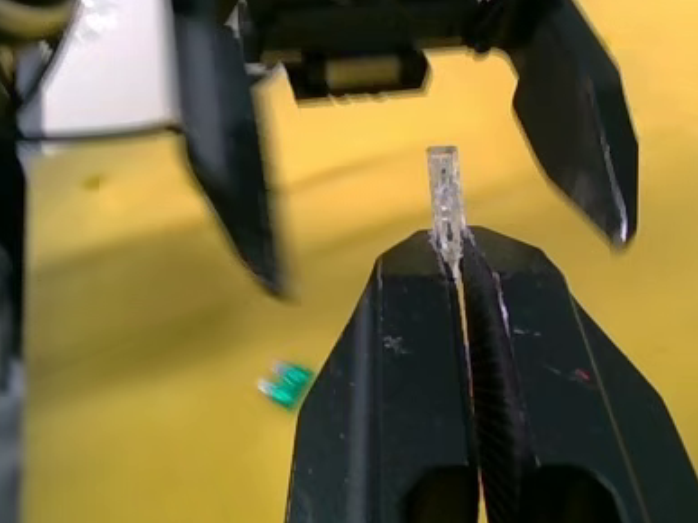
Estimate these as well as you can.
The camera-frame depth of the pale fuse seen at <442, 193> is 9.7 centimeters.
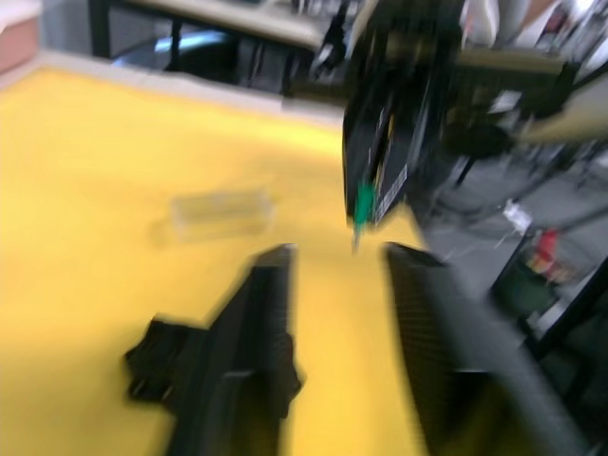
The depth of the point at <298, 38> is 94.2 centimeters.
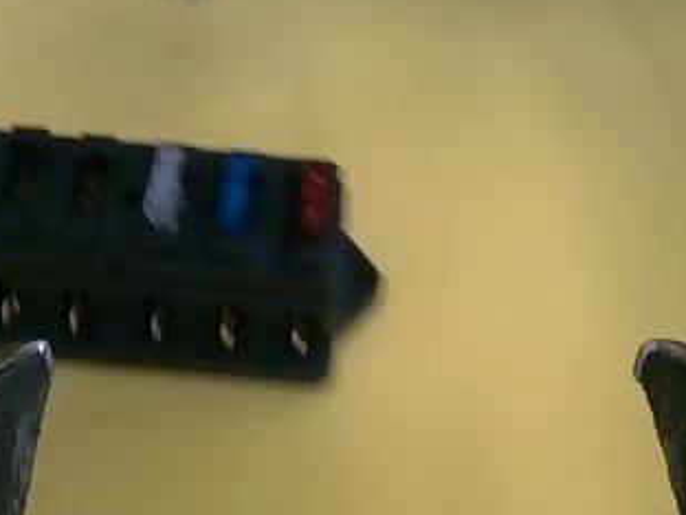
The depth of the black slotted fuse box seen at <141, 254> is 17.0 centimeters.
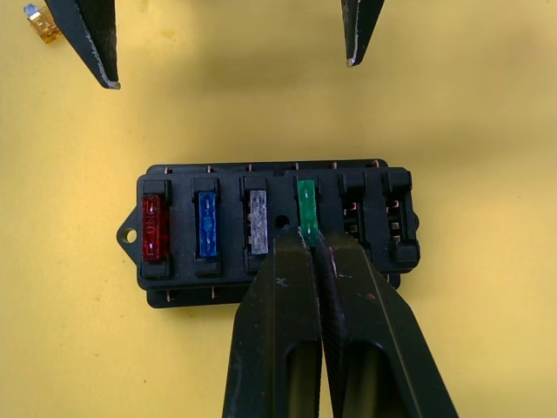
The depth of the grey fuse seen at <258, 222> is 10.4 centimeters.
